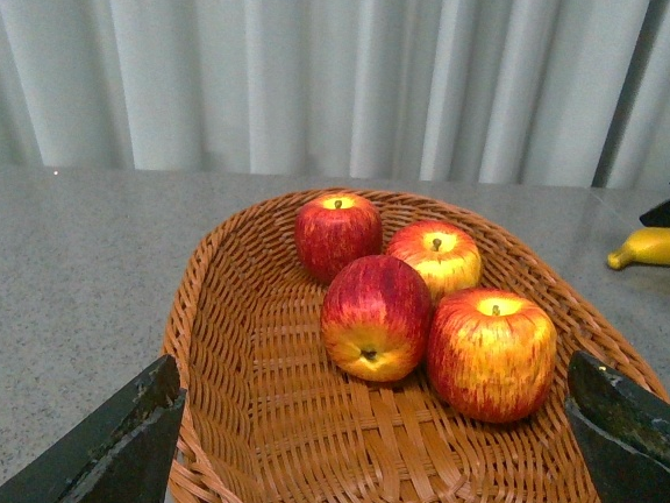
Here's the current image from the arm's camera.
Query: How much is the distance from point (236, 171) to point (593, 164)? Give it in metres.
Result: 0.506 m or so.
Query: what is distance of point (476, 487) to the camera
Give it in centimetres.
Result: It's about 22.7 cm away.
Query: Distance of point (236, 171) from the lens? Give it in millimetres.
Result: Point (236, 171) sits about 685 mm away.
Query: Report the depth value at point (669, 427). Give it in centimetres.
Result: The depth is 7.6 cm.
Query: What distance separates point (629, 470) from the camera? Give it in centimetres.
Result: Close to 7.9 cm.
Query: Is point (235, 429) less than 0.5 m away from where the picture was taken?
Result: Yes
